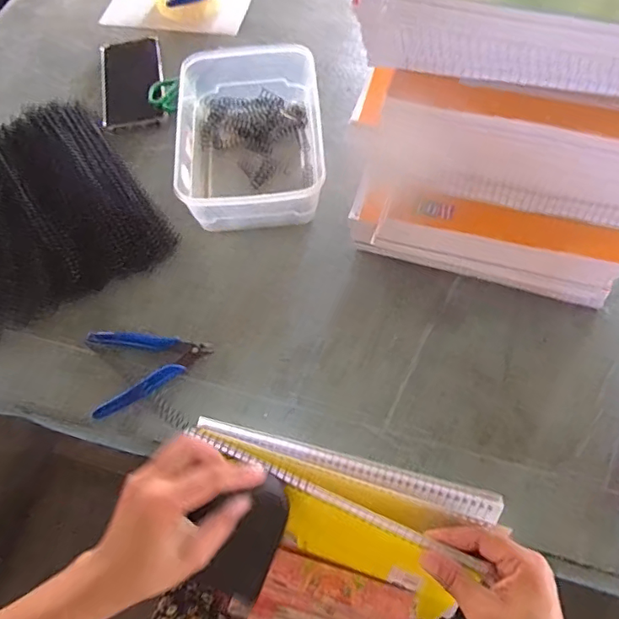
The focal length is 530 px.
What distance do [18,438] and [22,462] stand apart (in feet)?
0.221

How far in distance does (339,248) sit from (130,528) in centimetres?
34.2

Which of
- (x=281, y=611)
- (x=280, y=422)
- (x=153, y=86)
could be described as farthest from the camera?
(x=153, y=86)

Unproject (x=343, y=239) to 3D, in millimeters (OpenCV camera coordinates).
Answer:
(37, -77, 578)

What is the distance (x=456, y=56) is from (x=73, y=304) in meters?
0.443

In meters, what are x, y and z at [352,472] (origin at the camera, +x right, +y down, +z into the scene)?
(0.034, 0.132, 0.426)

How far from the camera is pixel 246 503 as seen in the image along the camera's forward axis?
392 millimetres

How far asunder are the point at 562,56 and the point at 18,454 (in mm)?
1545

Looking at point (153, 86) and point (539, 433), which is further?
point (153, 86)

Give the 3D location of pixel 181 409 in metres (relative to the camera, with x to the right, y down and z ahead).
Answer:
(-0.122, 0.096, 0.505)

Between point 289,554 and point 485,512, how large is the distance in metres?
0.188

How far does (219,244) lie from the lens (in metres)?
0.588

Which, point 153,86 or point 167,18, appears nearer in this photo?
point 153,86

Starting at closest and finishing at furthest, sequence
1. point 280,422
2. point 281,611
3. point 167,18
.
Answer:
1. point 280,422
2. point 281,611
3. point 167,18

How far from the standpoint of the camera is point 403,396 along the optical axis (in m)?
0.491

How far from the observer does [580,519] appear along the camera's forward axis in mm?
434

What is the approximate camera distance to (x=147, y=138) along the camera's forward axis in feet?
2.226

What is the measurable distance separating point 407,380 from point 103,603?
302 mm

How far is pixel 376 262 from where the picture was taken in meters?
0.559

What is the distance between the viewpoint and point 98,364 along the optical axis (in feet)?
1.735

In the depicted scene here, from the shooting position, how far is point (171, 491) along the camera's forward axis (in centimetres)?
35.1

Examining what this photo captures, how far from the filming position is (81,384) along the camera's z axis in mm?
524
